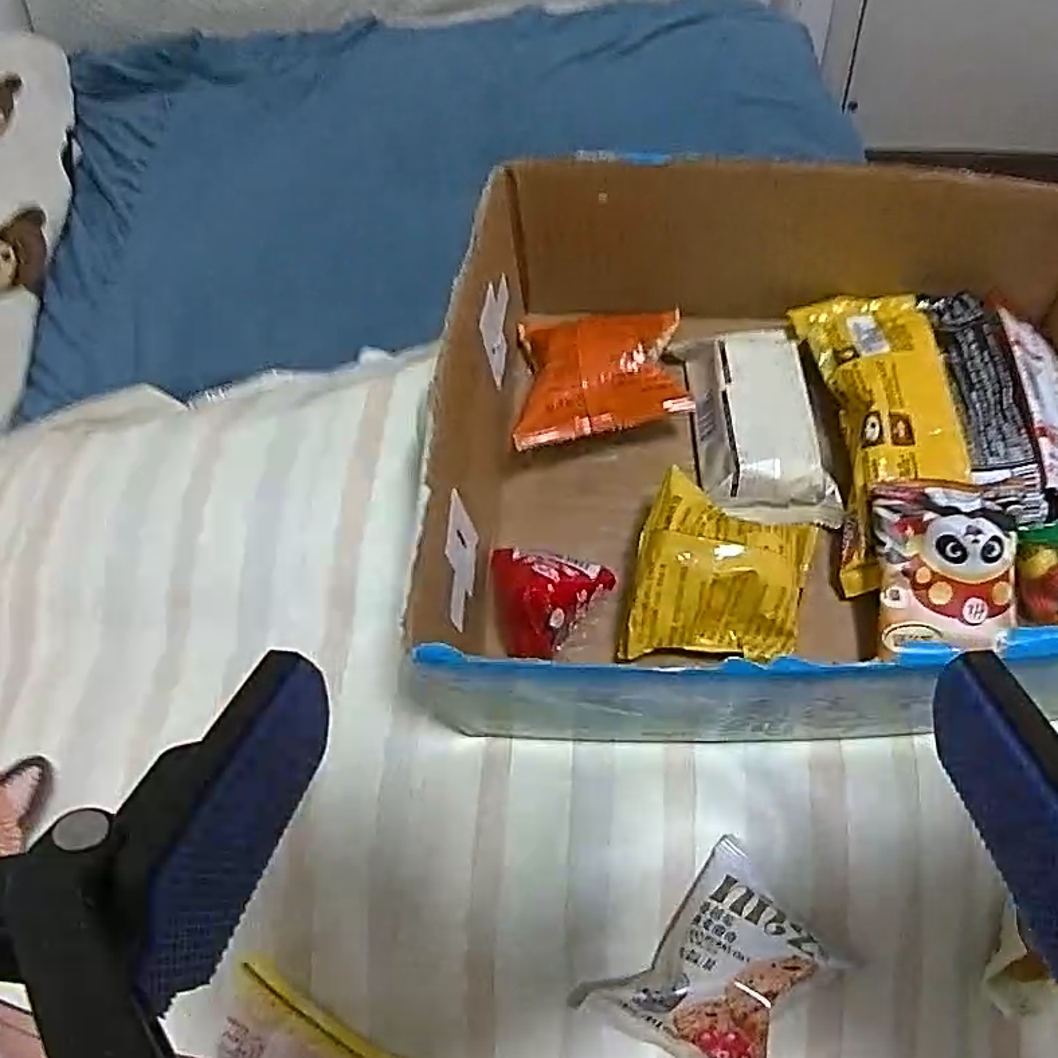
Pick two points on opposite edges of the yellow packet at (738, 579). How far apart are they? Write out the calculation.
Actual span ~ 6.9 cm
Edges: (636, 560), (800, 591)
Span in the image = sqrt((800 - 636)**2 + (591 - 560)**2) = 167 px
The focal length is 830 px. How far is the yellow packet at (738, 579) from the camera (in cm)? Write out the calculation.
Distance = focal length * actual span / span in the image = 830 * 6.9 / 167 = 34.3 cm
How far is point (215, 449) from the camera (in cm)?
38.9
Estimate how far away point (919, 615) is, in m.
0.333
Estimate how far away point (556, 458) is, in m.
0.409
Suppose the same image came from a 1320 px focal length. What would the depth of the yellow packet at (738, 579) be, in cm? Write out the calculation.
Distance = focal length * actual span / span in the image = 1320 * 6.9 / 167 = 54.5 cm
